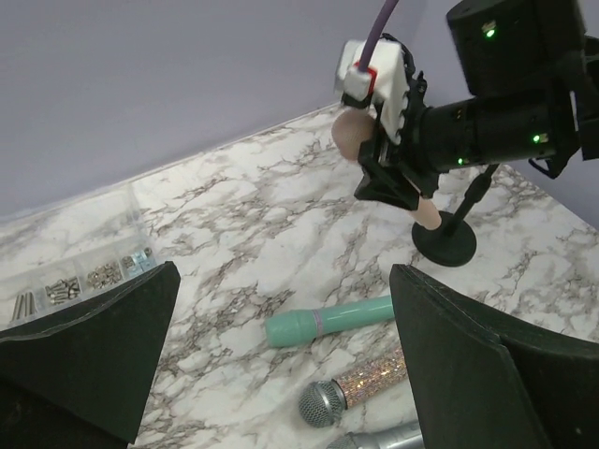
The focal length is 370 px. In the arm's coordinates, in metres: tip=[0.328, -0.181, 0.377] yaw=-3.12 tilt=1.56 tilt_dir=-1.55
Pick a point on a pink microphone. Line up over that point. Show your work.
Pink microphone: pixel (352, 133)
Going straight down, the gripper lands at: (267, 439)
Error right in the image ≈ 0.060 m
Error up in the image ≈ 0.198 m
Image right, in the arm's axes = (cos(yaw), sin(yaw)) = (cos(-3.12), sin(-3.12)) = (-1.000, -0.022)
Image up, in the arm's axes = (-sin(yaw), cos(yaw)) = (0.022, -1.000)
Move = error right × image right + error up × image up = 0.060 × (-1.000, -0.022) + 0.198 × (0.022, -1.000) = (-0.056, -0.199) m
Target = tip + move = (0.328, -0.181) + (-0.056, -0.199) = (0.272, -0.380) m
Length of the move = √((-0.056)² + (-0.199)²) = 0.207 m
Lined up before moving (within 0.02 m)? 0.207 ≥ 0.02, so no
